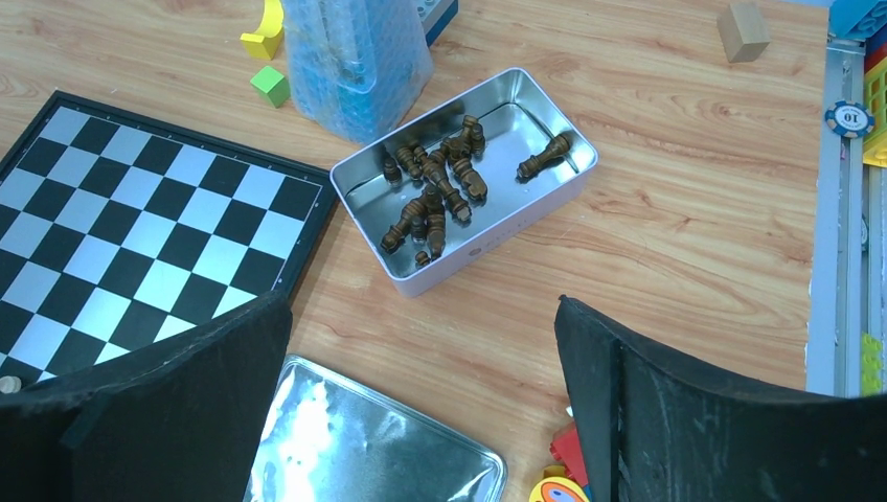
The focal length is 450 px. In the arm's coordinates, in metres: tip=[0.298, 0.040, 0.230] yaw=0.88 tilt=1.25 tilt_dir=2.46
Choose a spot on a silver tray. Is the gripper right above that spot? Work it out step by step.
Silver tray: pixel (353, 449)
Spot straight below the gripper: (442, 373)
Error right in the image ≈ -0.068 m
Error up in the image ≈ -0.055 m
Image right, in the arm's axes = (cos(yaw), sin(yaw)) = (cos(0.88), sin(0.88)) = (0.637, 0.771)
Image up, in the arm's axes = (-sin(yaw), cos(yaw)) = (-0.771, 0.637)
Move = error right · image right + error up · image up = -0.068 · (0.637, 0.771) + (-0.055) · (-0.771, 0.637) = (-0.001, -0.087) m
Target = tip + move = (0.298, 0.040) + (-0.001, -0.087) = (0.297, -0.047) m
Length of the move = √((-0.001)² + (-0.087)²) = 0.087 m
Lined up (within 0.02 m)? 0.087 ≥ 0.02, so no
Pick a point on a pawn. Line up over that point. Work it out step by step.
Pawn: pixel (555, 151)
Spot straight below the gripper: (442, 373)
Error right in the image ≈ 0.100 m
Error up in the image ≈ 0.184 m
Image right, in the arm's axes = (cos(yaw), sin(yaw)) = (cos(0.88), sin(0.88)) = (0.637, 0.771)
Image up, in the arm's axes = (-sin(yaw), cos(yaw)) = (-0.771, 0.637)
Move = error right · image right + error up · image up = 0.100 · (0.637, 0.771) + 0.184 · (-0.771, 0.637) = (-0.078, 0.194) m
Target = tip + move = (0.298, 0.040) + (-0.078, 0.194) = (0.220, 0.234) m
Length of the move = √((-0.078)² + 0.194²) = 0.209 m
Lined up before the move (within 0.02 m)? 0.209 ≥ 0.02, so no
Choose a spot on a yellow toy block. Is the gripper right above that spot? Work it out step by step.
Yellow toy block: pixel (263, 41)
Spot straight below the gripper: (442, 373)
Error right in the image ≈ -0.178 m
Error up in the image ≈ 0.319 m
Image right, in the arm's axes = (cos(yaw), sin(yaw)) = (cos(0.88), sin(0.88)) = (0.637, 0.771)
Image up, in the arm's axes = (-sin(yaw), cos(yaw)) = (-0.771, 0.637)
Move = error right · image right + error up · image up = -0.178 · (0.637, 0.771) + 0.319 · (-0.771, 0.637) = (-0.359, 0.066) m
Target = tip + move = (0.298, 0.040) + (-0.359, 0.066) = (-0.061, 0.106) m
Length of the move = √((-0.359)² + 0.066²) = 0.365 m
Lined up (within 0.02 m)? 0.365 ≥ 0.02, so no
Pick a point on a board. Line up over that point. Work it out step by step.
Board: pixel (164, 222)
Spot straight below the gripper: (442, 373)
Error right in the image ≈ -0.238 m
Error up in the image ≈ 0.125 m
Image right, in the arm's axes = (cos(yaw), sin(yaw)) = (cos(0.88), sin(0.88)) = (0.637, 0.771)
Image up, in the arm's axes = (-sin(yaw), cos(yaw)) = (-0.771, 0.637)
Move = error right · image right + error up · image up = -0.238 · (0.637, 0.771) + 0.125 · (-0.771, 0.637) = (-0.248, -0.104) m
Target = tip + move = (0.298, 0.040) + (-0.248, -0.104) = (0.050, -0.064) m
Length of the move = √((-0.248)² + (-0.104)²) = 0.269 m
Lined up before the move (within 0.02 m)? 0.269 ≥ 0.02, so no
